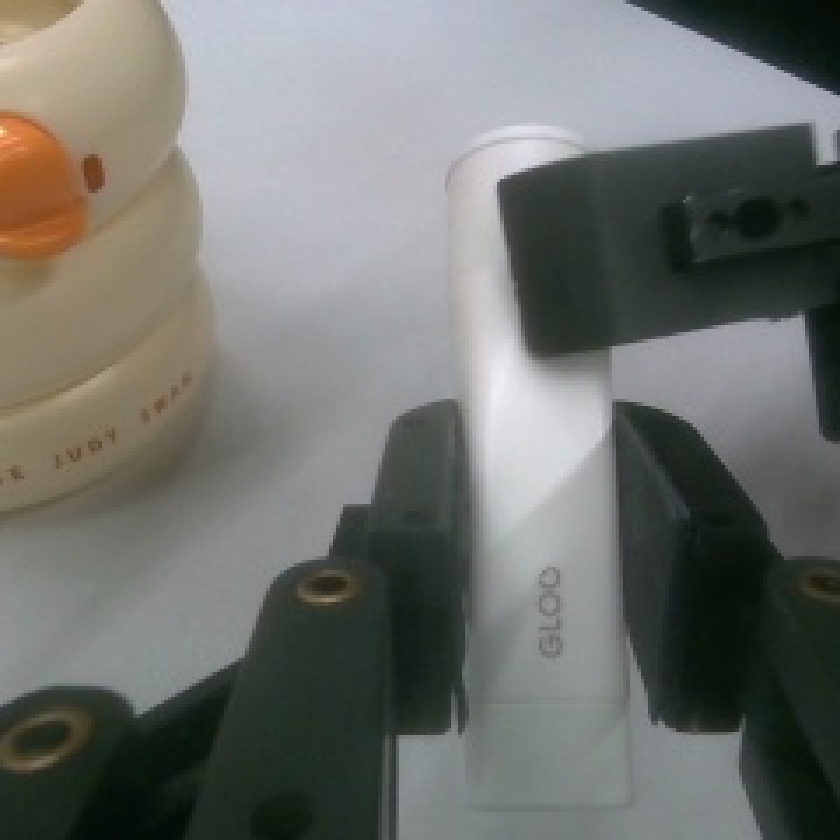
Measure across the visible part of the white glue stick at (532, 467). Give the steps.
Physical size: about 1.6 cm
Opposite edges: (470, 470), (613, 465)
Size in the image = sqrt((613 - 470)^2 + (470 - 465)^2) = 143 px
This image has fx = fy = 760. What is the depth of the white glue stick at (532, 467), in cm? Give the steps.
Distance from the camera = focal length * physical size / size in the image = 760 * 1.6 / 143 = 8.5 cm
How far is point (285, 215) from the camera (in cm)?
26.2
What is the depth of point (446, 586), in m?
0.073
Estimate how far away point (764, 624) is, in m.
0.068
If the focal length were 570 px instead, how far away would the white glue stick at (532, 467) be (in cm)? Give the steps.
Distance from the camera = focal length * physical size / size in the image = 570 * 1.6 / 143 = 6.4 cm
